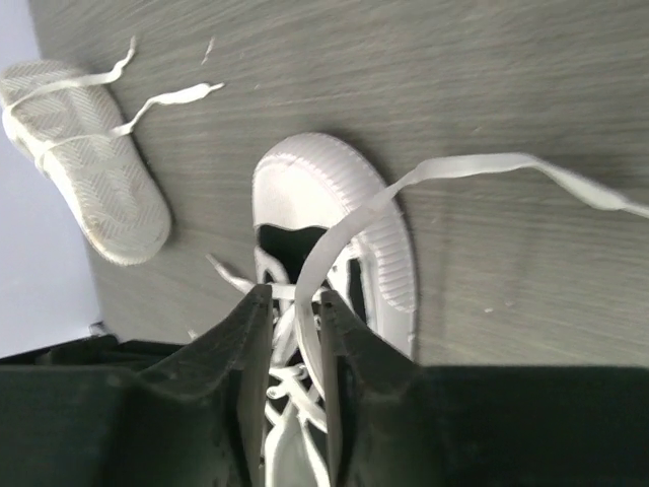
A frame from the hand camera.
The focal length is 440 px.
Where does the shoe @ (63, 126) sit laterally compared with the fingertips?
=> 23.2 centimeters to the left
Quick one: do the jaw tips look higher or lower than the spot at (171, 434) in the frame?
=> higher
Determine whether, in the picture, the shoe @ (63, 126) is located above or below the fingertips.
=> above
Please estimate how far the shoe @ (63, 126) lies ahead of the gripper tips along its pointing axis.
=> about 27.5 centimeters
